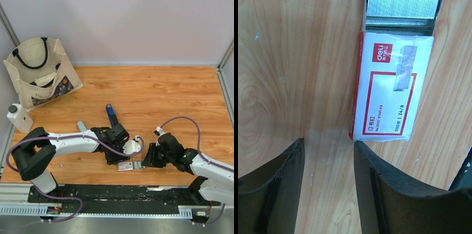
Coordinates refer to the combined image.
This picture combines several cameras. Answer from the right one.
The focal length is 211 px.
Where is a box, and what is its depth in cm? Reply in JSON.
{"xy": [385, 93], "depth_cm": 12.5}
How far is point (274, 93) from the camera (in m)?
0.136
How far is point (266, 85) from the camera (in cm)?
13.3
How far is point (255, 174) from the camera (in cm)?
8.5
